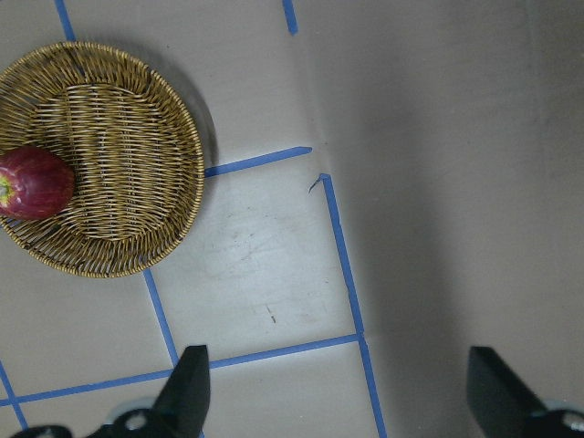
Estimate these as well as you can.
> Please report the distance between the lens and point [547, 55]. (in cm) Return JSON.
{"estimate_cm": 43.4}
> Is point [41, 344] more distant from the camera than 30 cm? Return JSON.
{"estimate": true}
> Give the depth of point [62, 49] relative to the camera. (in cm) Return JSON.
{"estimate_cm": 42.2}
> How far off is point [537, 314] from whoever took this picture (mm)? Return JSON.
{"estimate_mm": 506}
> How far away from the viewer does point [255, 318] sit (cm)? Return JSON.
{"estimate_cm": 52.1}
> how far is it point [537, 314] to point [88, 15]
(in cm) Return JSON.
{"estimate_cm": 60.2}
